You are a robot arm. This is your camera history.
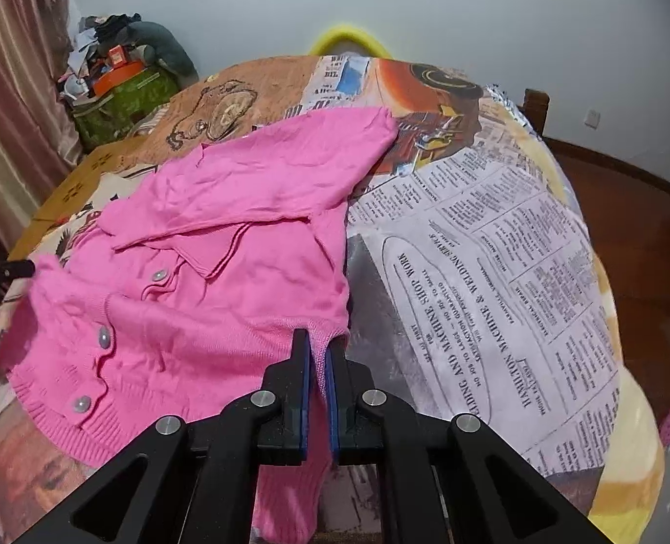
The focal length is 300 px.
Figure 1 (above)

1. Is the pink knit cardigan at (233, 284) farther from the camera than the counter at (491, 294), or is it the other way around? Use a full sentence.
Looking at the pink knit cardigan at (233, 284) and the counter at (491, 294), the one further back is the pink knit cardigan.
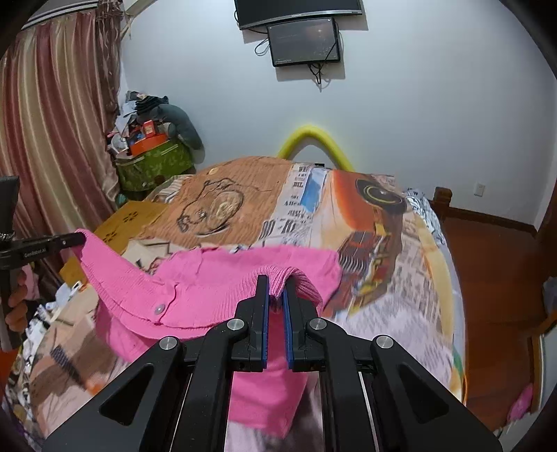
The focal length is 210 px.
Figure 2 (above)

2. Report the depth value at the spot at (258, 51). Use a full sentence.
Along the camera's viewing axis, the spot at (258, 51) is 0.990 m out.
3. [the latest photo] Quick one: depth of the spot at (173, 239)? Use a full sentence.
The estimated depth of the spot at (173, 239) from the camera is 0.558 m.
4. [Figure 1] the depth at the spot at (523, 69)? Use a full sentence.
The z-distance from the camera to the spot at (523, 69) is 0.922 m.
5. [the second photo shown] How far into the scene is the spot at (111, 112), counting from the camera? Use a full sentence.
The camera is separated from the spot at (111, 112) by 1.330 m.
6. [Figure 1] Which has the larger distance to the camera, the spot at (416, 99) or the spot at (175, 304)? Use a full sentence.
When the spot at (416, 99) and the spot at (175, 304) are compared by camera distance, the farther is the spot at (416, 99).
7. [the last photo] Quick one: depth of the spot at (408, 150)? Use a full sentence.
The distance from the camera to the spot at (408, 150) is 1.057 m.
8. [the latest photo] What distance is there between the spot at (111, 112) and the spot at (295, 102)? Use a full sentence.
The distance of the spot at (111, 112) from the spot at (295, 102) is about 1.648 m.
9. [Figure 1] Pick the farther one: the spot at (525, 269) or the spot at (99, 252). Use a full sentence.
Looking at the spot at (525, 269) and the spot at (99, 252), the one further back is the spot at (99, 252).
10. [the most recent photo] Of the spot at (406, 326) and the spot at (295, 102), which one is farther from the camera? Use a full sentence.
Of the spot at (295, 102) and the spot at (406, 326), the one with the larger depth is the spot at (295, 102).
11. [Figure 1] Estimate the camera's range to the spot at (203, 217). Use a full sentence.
The estimated depth of the spot at (203, 217) from the camera is 0.226 m.
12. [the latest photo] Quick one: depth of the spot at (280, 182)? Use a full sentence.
Looking through the camera, the spot at (280, 182) is about 0.624 m away.
